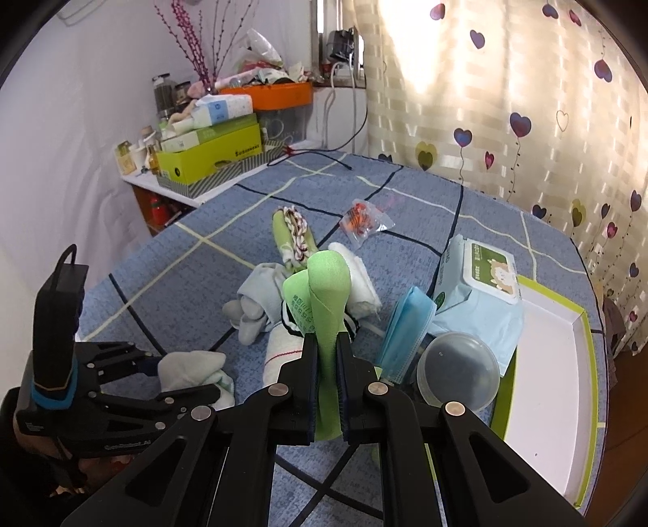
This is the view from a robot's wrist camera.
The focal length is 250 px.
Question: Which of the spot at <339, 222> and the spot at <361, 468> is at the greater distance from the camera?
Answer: The spot at <339, 222>.

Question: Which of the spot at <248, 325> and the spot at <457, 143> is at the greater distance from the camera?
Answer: The spot at <457, 143>.

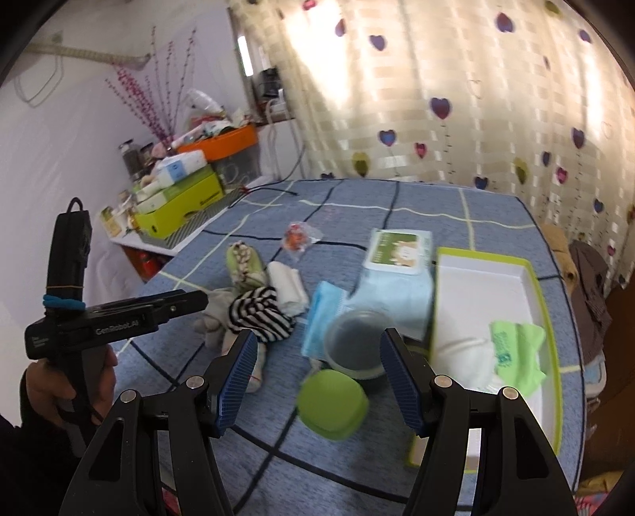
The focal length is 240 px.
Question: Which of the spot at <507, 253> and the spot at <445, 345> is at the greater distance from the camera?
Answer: The spot at <507, 253>.

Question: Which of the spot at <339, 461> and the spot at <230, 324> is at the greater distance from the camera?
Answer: The spot at <230, 324>.

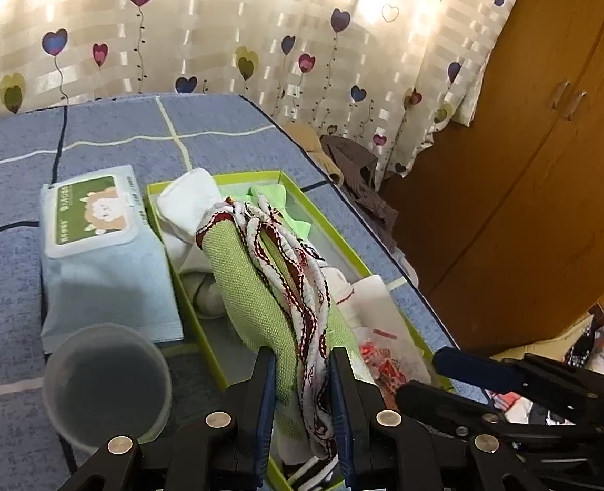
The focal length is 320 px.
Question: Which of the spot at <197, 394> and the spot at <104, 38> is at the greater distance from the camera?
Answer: The spot at <104, 38>.

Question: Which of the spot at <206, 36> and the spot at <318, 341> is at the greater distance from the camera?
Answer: The spot at <206, 36>.

